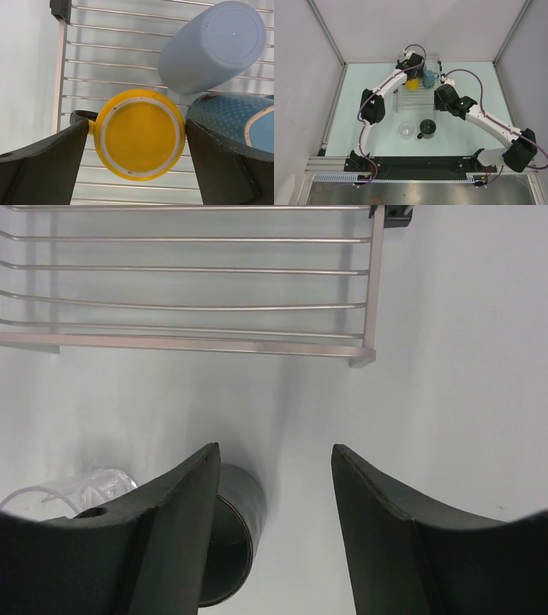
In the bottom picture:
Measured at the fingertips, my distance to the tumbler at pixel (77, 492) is 19.8 cm.
